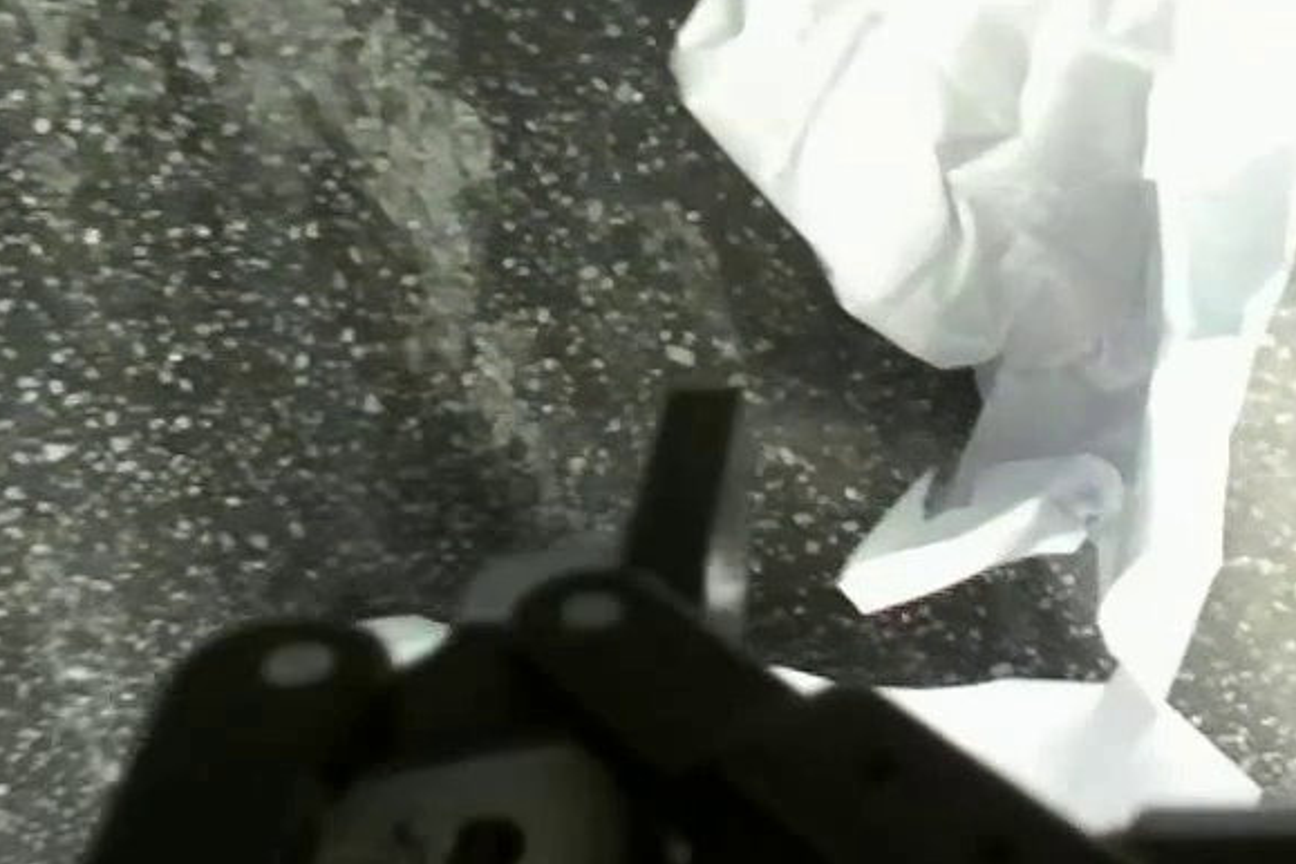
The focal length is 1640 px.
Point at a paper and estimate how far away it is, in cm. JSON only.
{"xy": [1024, 70], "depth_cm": 24.0}
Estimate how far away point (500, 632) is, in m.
0.12
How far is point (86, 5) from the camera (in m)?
0.30
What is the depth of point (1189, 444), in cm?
21.6
